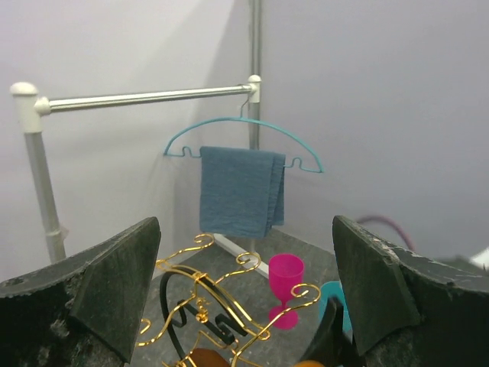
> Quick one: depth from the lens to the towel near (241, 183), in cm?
76cm
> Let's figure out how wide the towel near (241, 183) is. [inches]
8in
